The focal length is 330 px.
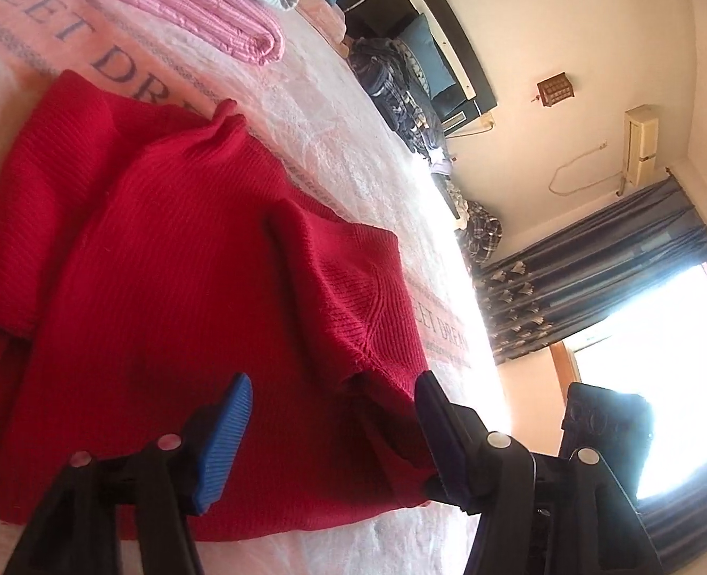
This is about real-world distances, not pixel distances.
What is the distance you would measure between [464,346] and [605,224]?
2.633 metres

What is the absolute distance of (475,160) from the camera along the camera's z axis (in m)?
2.040

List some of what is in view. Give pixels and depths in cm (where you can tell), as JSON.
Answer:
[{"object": "bright window", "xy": [678, 355]}, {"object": "sweater", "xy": [161, 274], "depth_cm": 13.6}]

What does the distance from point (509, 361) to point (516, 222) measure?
1.221m

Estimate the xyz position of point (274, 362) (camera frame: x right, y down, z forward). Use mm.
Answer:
(-43, 41, 173)

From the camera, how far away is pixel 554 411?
6.859 feet

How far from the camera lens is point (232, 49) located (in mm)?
289

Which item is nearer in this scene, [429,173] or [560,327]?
[429,173]

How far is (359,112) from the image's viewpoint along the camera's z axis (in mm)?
732

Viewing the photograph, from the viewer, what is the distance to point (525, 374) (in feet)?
7.742

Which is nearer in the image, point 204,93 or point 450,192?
point 204,93

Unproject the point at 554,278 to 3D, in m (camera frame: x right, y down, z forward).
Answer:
(1.732, -0.084, 2.436)

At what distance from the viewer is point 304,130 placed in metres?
0.377

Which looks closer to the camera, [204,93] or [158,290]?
[158,290]

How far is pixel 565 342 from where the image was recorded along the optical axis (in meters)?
2.264

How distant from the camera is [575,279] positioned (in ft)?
7.553

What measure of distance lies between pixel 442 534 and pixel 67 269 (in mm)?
422

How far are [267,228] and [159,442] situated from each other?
0.545 feet
